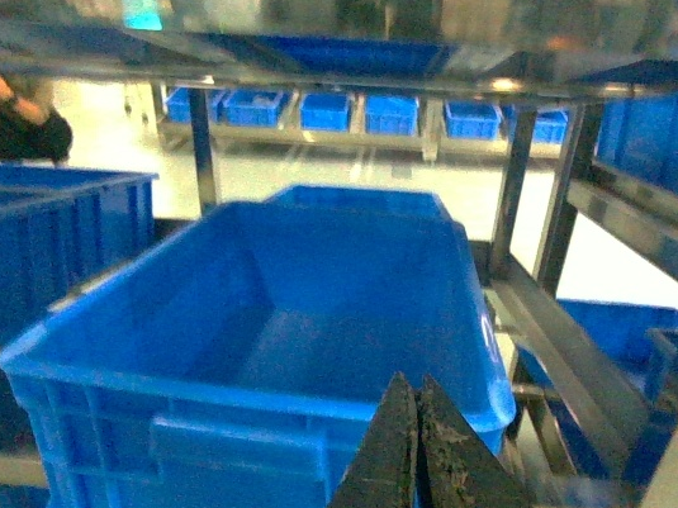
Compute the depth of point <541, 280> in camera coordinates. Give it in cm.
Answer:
103.0
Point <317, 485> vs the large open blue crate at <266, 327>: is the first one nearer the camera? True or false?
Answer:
true
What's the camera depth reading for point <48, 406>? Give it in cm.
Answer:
32.5
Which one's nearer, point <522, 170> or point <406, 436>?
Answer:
point <406, 436>
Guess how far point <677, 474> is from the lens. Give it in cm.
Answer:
40.5
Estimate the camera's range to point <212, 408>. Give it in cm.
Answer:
29.9
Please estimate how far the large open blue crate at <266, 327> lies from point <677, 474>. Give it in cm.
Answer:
49.5
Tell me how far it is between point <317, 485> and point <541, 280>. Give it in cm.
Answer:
84.1
